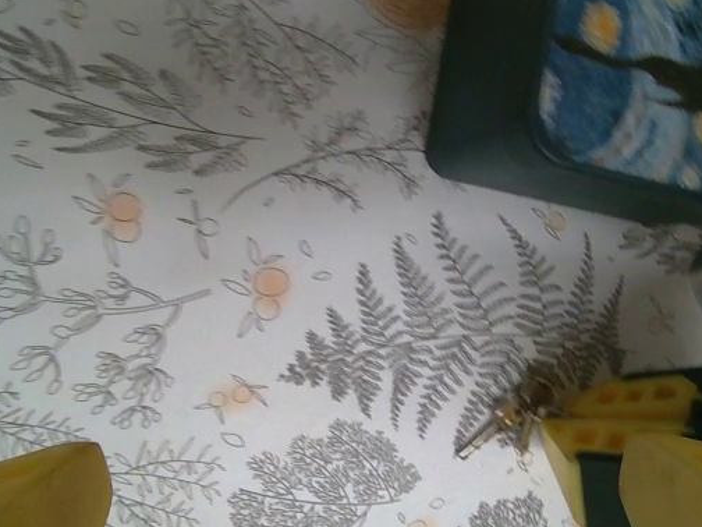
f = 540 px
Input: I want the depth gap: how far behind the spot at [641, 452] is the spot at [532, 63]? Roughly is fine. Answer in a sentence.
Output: The camera's distance to the spot at [532, 63] is greater than its distance to the spot at [641, 452] by 2 inches.
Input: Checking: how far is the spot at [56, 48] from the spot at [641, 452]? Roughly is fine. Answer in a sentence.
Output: The spot at [56, 48] and the spot at [641, 452] sit about 8 inches from each other.
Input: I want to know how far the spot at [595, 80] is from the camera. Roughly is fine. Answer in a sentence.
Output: The camera is separated from the spot at [595, 80] by 6 inches.
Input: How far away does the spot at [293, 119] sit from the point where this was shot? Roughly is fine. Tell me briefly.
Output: The camera depth at the spot at [293, 119] is 8 inches.
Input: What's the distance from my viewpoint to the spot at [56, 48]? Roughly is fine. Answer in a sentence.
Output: The spot at [56, 48] appears at a camera distance of 7 inches.
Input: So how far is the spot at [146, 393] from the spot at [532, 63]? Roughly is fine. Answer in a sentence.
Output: Going straight from the spot at [146, 393] to the spot at [532, 63] covers 7 inches.
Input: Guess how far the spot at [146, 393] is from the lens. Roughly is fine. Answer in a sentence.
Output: The photo places the spot at [146, 393] at a depth of 8 inches.
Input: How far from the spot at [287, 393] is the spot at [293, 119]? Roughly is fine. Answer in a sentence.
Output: The direct distance between the spot at [293, 119] and the spot at [287, 393] works out to 4 inches.
